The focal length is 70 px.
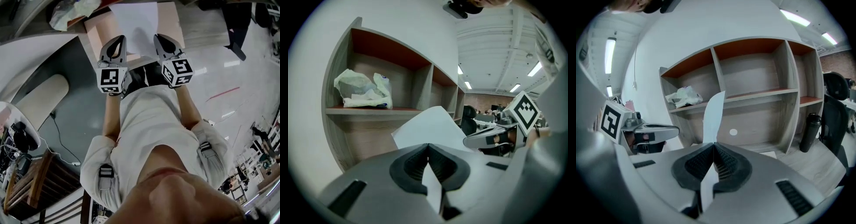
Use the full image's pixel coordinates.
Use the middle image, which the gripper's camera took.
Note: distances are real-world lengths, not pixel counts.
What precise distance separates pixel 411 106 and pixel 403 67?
20.5 cm

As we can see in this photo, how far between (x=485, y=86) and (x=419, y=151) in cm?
526.7

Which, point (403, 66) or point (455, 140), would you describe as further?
point (403, 66)

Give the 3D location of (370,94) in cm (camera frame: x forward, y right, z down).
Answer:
(12.6, -13.7, -4.1)

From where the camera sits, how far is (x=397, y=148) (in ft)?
1.06

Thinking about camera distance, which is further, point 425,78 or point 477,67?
point 477,67

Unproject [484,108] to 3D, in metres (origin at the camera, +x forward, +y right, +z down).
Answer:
(3.914, 4.093, -0.237)

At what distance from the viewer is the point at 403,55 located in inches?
7.55

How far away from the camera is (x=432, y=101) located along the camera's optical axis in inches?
18.83

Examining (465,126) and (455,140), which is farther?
(465,126)

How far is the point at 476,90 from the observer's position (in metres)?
4.17

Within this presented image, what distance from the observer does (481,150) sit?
135 millimetres

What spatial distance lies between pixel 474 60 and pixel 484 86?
263.1cm

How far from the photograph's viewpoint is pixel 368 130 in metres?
0.21

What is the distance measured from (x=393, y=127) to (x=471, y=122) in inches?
29.10

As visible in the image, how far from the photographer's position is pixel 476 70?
2.17 m
